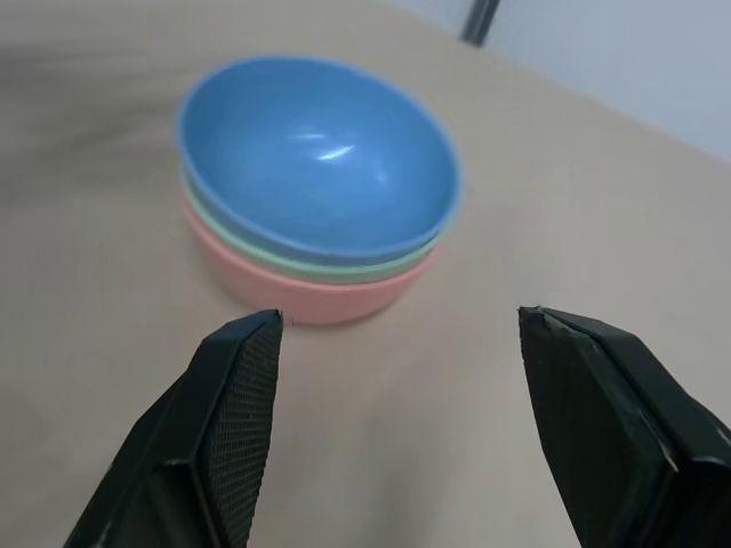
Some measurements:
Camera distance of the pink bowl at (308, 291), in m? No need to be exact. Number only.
0.21
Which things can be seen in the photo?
Blue, green and pink bowls; black gripper fingers
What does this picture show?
A stack of nested bowls sits on a plain light-coloured surface, with two dark gripper fingers in the foreground.
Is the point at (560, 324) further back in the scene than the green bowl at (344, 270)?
nope
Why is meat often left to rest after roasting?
Resting helps the meat keep its juices when it is cut.
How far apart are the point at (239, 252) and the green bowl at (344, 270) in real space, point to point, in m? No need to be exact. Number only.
0.05
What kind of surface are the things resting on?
A plain beige surface
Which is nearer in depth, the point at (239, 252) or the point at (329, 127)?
point at (239, 252)
